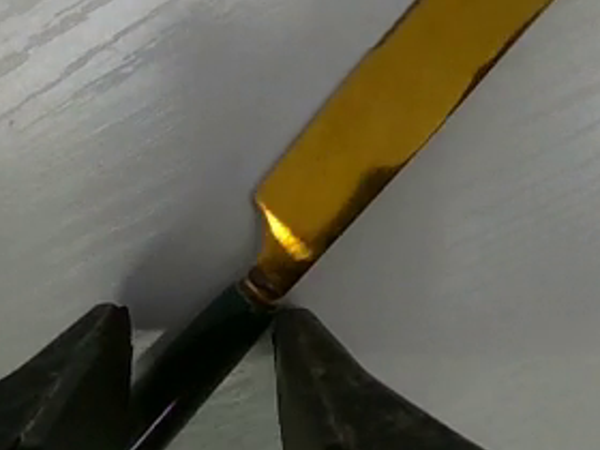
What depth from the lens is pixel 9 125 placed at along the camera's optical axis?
13.6 centimetres

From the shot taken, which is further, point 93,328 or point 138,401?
point 138,401

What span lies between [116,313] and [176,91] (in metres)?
0.039

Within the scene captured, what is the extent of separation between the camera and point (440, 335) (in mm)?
148

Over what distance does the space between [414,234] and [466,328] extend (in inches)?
0.78

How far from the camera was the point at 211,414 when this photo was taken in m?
0.155

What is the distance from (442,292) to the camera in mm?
145

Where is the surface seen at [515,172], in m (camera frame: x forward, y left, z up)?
(0.137, -0.034, 0.008)

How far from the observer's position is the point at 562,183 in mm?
137

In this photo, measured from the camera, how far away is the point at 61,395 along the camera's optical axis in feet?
0.323

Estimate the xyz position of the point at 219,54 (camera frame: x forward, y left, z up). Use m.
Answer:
(0.131, 0.013, 0.027)

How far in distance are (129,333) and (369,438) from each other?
7.3cm

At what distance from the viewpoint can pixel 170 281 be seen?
0.146 m

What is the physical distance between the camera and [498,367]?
149 millimetres

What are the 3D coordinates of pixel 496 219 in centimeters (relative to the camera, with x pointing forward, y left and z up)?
(14.0, -3.2, 0.1)

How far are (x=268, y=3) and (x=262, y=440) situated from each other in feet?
0.261

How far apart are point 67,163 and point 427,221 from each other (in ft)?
0.199

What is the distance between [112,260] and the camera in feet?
0.475

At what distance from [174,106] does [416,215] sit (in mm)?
43
